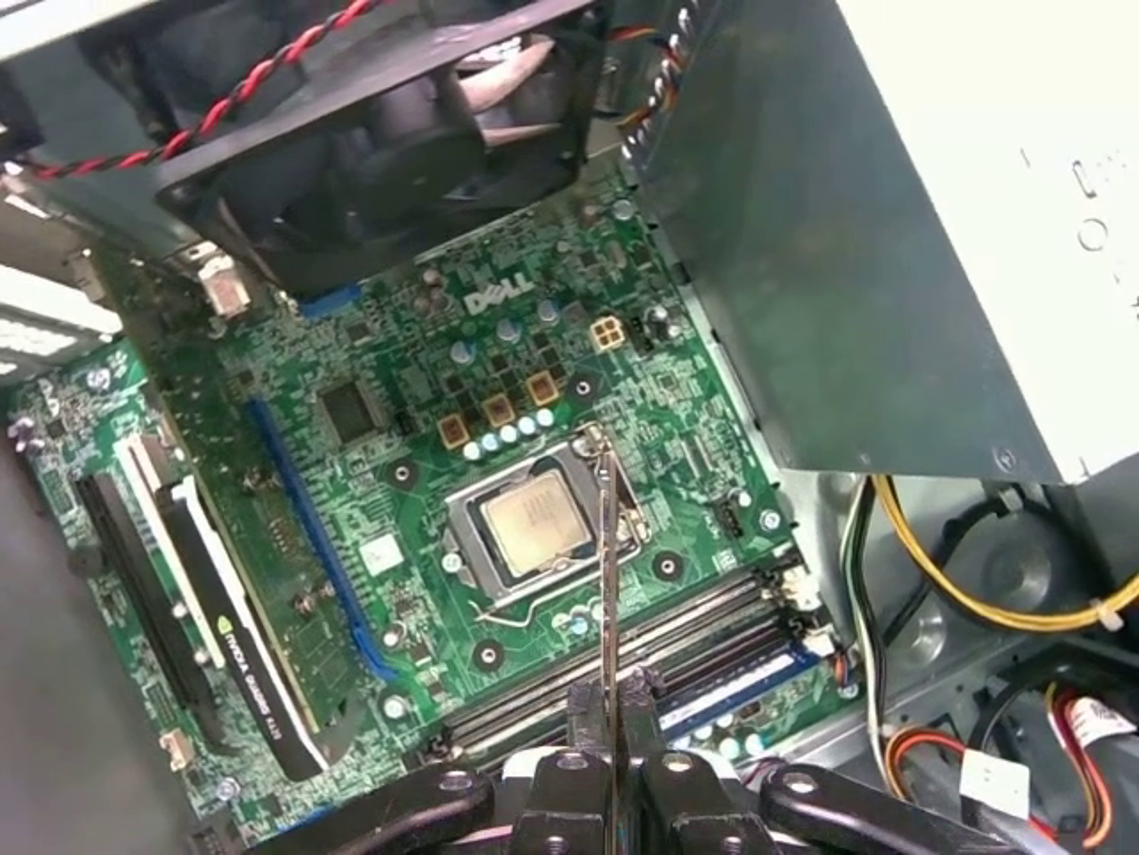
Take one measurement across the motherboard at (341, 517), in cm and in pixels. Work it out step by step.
Physical size ≈ 25.1 cm
Edge pixels: (72, 564), (751, 447)
Apparent size = √((751 − 72)² + (564 − 447)²) = 689 px
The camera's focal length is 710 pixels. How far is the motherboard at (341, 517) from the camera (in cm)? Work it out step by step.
Distance from the camera = focal length × physical size / apparent size = 710 × 25.1 / 689 = 25.9 cm
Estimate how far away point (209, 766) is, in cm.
25.4
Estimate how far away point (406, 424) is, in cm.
25.8
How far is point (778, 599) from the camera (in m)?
0.26
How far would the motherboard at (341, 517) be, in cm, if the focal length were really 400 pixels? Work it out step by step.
Distance from the camera = focal length × physical size / apparent size = 400 × 25.1 / 689 = 14.6 cm
